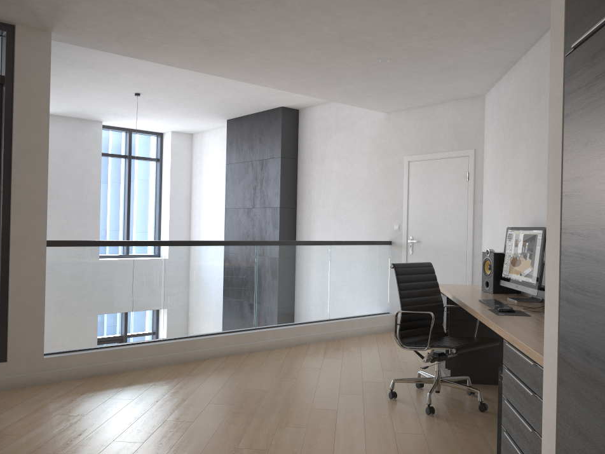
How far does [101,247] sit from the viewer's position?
4.70 m

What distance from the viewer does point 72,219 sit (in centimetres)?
951

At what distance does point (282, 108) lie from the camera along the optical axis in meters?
8.23

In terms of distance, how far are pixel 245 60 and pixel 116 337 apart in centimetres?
263

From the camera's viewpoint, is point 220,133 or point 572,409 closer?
point 572,409

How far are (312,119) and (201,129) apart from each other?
117 inches

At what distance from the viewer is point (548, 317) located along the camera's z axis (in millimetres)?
2186

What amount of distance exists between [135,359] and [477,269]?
3.59 m

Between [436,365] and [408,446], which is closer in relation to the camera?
[408,446]

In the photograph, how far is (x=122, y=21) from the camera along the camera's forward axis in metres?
4.07

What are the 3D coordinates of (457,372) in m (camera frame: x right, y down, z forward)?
(1.27, 1.19, 4.60)

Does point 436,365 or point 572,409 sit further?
point 436,365

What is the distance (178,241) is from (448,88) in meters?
3.12

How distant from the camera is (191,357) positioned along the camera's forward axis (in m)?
5.13

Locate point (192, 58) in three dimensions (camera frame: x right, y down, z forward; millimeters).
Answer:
(-960, -1473, 4938)

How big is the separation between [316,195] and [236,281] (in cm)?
284

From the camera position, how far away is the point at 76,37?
4.43 m

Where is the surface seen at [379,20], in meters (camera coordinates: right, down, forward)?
(0.53, -1.44, 3.91)

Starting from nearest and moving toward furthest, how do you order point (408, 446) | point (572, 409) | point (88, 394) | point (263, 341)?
point (572, 409), point (408, 446), point (88, 394), point (263, 341)

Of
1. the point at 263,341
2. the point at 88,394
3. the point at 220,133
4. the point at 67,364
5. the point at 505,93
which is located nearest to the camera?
the point at 88,394

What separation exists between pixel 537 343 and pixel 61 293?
3568 mm

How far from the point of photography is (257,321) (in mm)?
5727

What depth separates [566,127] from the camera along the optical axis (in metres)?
2.05
